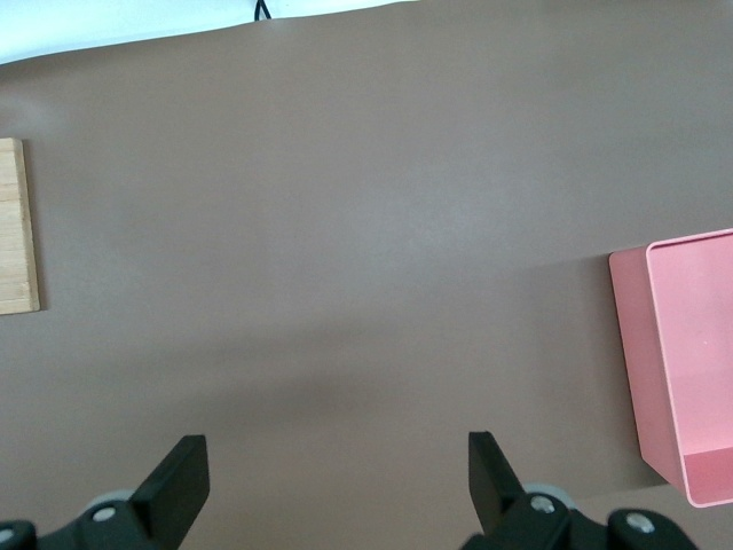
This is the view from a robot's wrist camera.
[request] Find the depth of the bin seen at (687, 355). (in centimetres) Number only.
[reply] 61.9
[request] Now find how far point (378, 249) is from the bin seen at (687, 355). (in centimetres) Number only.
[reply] 46.2
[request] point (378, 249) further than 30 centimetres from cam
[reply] Yes
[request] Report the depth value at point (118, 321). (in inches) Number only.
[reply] 24.3
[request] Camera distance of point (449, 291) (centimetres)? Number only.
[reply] 61.8
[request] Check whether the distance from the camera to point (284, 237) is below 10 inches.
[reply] No
